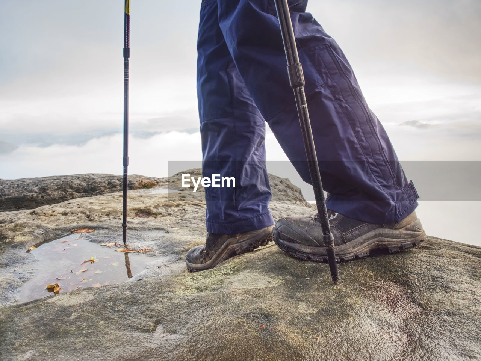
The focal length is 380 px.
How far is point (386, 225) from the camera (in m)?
0.758
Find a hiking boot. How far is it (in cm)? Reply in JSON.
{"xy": [345, 235], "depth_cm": 74.6}
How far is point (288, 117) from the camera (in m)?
0.725
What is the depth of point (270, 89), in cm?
72.1
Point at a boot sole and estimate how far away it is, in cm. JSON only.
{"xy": [359, 244], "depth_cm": 74.1}
